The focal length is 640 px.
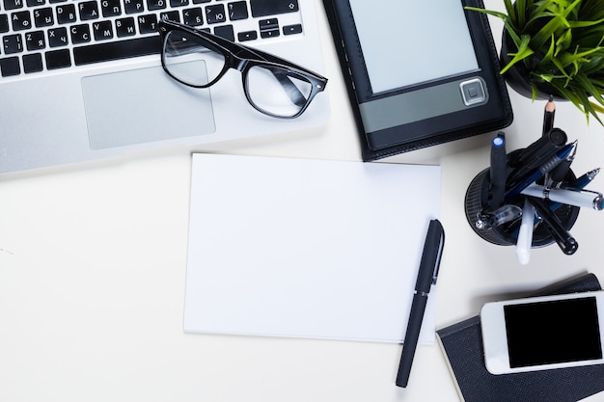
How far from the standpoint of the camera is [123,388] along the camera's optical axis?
2.38 feet

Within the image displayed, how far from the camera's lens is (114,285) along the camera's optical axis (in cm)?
73

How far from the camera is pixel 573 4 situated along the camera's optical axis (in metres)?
0.55

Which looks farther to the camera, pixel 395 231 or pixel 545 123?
pixel 395 231

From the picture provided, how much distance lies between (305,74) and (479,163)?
9.2 inches

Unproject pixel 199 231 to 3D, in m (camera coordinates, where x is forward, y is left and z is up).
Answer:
(0.73, 0.12, -0.04)

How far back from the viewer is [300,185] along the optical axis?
0.74 metres

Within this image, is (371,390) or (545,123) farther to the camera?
(371,390)

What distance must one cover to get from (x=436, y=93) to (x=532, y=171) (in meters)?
0.14

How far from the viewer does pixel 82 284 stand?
0.73 metres

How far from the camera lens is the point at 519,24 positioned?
648 mm

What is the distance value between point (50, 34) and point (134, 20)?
0.09 metres

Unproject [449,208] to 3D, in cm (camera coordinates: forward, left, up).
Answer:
(75, -17, -1)

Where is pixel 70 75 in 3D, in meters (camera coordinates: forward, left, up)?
(0.70, 0.25, 0.14)

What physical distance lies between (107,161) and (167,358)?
0.23 metres

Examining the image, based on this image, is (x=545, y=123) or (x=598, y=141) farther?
(x=598, y=141)

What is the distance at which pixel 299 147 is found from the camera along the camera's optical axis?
75 centimetres

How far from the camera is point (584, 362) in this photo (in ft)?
2.40

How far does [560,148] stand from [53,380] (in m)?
0.59

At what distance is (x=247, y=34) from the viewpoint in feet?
2.32
